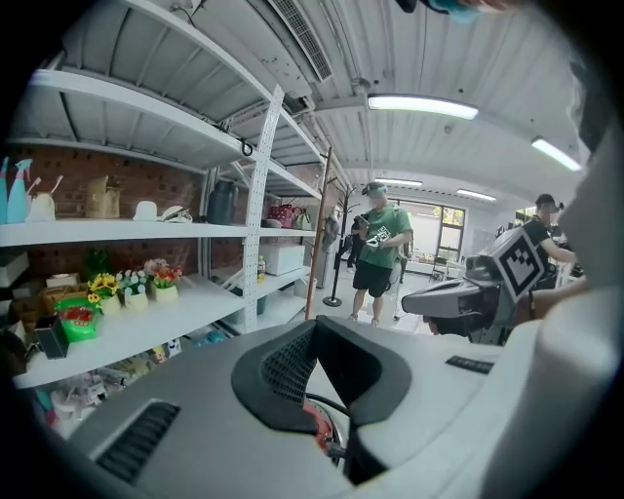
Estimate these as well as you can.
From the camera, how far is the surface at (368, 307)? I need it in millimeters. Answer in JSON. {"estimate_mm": 2089}
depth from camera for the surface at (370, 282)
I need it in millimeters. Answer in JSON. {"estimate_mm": 1448}
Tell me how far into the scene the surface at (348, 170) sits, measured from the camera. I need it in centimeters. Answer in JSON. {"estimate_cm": 356.3}
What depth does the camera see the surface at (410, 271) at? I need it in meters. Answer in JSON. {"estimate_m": 4.729}
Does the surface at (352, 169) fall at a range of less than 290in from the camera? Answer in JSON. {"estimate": true}
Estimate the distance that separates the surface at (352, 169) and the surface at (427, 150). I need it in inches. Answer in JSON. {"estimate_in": 69.3}
